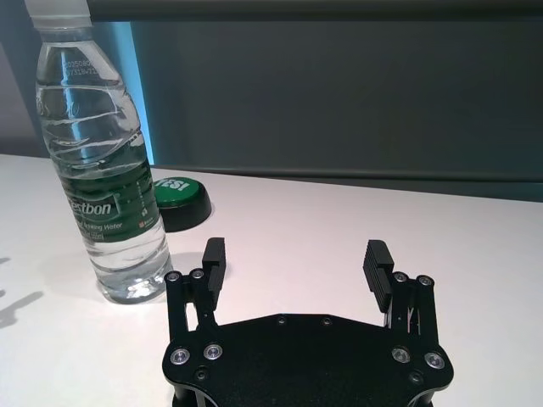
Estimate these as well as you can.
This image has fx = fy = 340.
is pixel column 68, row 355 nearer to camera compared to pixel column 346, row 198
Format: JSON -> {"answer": true}
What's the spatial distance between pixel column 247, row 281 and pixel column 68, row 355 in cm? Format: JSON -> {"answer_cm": 15.0}
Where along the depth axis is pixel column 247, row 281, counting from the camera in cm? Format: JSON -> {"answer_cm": 31.2}
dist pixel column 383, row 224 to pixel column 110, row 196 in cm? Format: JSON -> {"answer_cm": 29.2}
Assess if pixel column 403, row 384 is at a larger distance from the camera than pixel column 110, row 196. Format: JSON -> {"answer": false}
